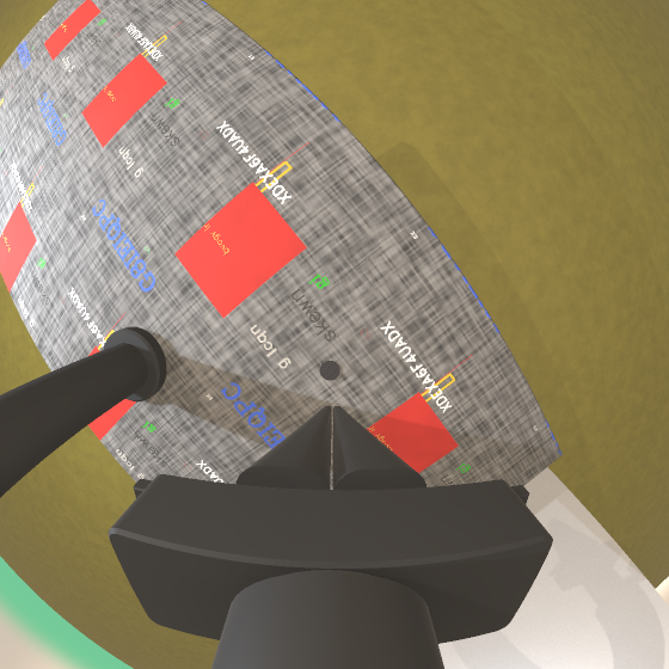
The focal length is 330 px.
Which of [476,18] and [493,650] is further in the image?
[476,18]

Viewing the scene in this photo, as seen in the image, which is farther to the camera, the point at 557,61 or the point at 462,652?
the point at 557,61

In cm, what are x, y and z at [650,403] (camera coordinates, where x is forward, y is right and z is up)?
(106.9, 158.0, -34.4)

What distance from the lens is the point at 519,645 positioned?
0.28 m

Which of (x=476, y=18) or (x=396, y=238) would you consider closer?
(x=396, y=238)

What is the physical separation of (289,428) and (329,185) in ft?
0.88

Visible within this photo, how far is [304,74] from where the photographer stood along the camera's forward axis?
0.87 metres

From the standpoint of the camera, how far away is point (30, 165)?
299mm

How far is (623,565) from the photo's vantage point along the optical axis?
0.27 m

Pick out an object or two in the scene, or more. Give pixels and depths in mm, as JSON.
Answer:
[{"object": "coin", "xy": [330, 370], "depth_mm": 345}]

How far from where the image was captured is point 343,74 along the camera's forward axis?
2.839 ft

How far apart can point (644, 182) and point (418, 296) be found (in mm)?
1541

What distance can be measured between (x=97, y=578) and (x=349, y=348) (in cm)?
263.0

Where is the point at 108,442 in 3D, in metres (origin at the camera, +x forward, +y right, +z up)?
(0.377, -0.327, -0.156)

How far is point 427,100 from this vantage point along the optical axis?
877 millimetres

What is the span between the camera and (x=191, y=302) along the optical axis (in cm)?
33.6

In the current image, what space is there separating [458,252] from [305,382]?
0.82 metres

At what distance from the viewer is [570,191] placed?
0.91 meters
